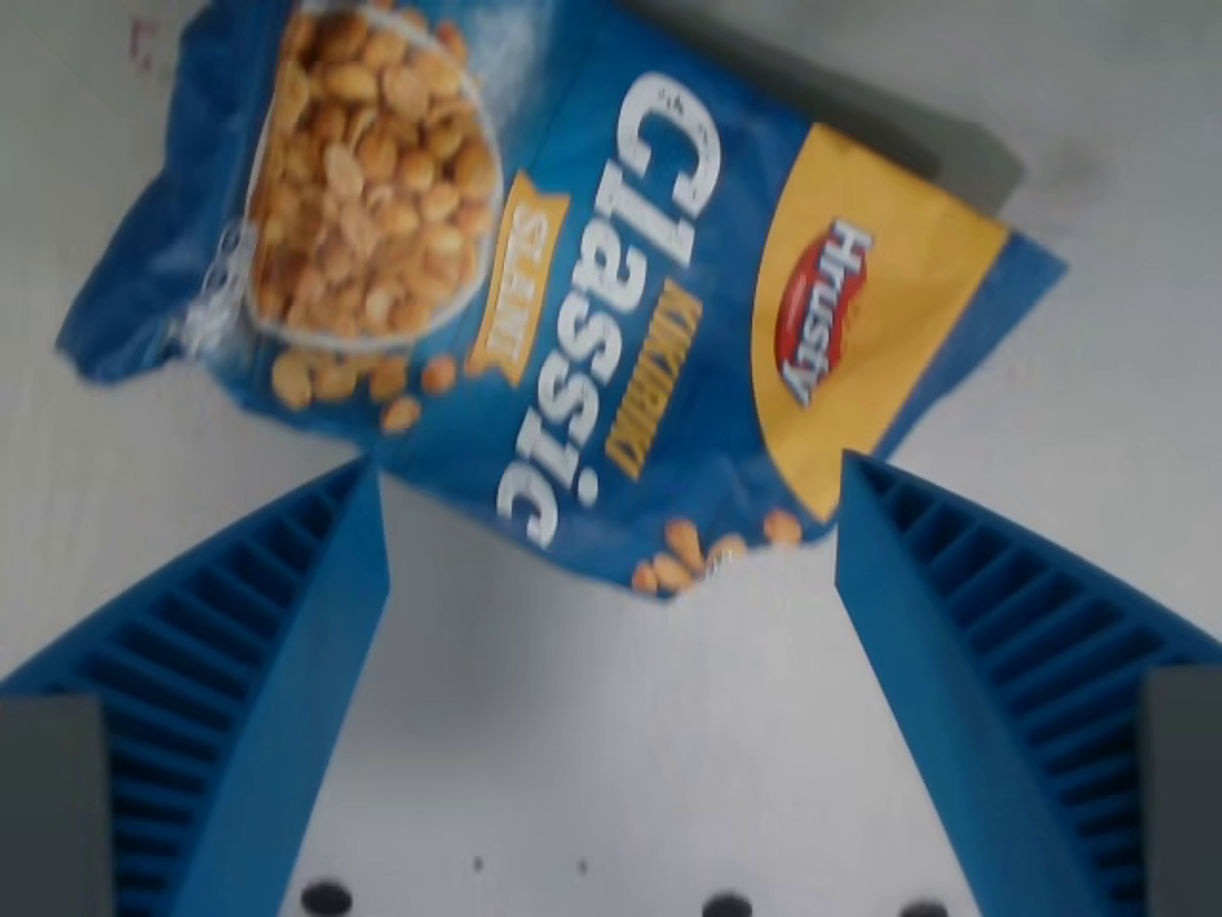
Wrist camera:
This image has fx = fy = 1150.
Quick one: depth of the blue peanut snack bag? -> 30.8 centimeters
